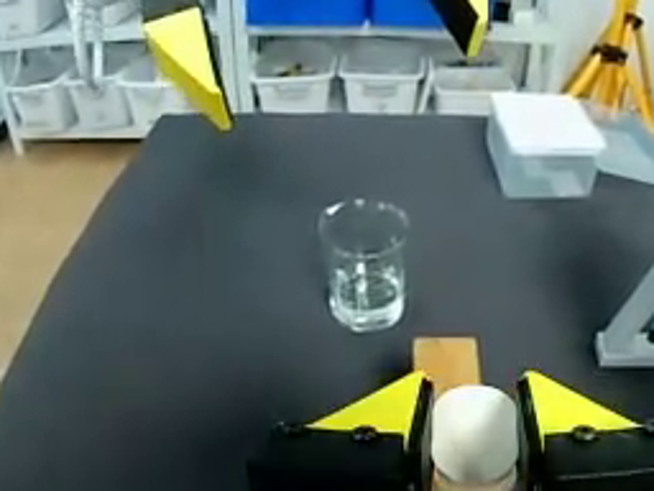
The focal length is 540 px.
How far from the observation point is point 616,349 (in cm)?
35.0

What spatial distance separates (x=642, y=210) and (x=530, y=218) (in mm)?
129

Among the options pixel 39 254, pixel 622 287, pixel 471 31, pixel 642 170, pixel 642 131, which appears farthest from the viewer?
pixel 39 254

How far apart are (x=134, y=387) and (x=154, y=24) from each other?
0.299 m

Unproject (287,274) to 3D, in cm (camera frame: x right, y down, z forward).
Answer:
(-3.5, 2.6, 47.1)

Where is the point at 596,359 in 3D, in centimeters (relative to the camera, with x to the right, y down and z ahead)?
(19.8, 9.1, 36.5)

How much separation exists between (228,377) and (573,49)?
90.71 inches

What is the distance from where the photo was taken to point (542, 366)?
0.368 meters

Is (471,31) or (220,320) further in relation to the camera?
(220,320)

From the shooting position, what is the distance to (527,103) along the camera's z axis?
0.562 m

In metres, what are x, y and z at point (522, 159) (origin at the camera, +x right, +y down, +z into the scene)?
(0.193, -0.085, 0.506)

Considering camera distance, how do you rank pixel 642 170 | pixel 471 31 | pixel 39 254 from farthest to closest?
pixel 39 254 > pixel 642 170 > pixel 471 31

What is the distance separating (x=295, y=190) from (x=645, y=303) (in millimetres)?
368

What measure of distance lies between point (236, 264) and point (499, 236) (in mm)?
246

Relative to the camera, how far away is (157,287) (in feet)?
1.528

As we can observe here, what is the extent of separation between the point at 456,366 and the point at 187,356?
0.220m

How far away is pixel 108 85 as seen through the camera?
1.934 m

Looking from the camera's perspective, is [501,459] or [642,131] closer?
[501,459]

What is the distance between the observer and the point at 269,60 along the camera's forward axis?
6.755 ft

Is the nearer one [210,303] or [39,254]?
[210,303]

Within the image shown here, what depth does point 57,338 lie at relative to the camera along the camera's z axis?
0.421m

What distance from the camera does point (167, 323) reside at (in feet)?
1.423

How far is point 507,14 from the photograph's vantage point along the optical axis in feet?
5.614
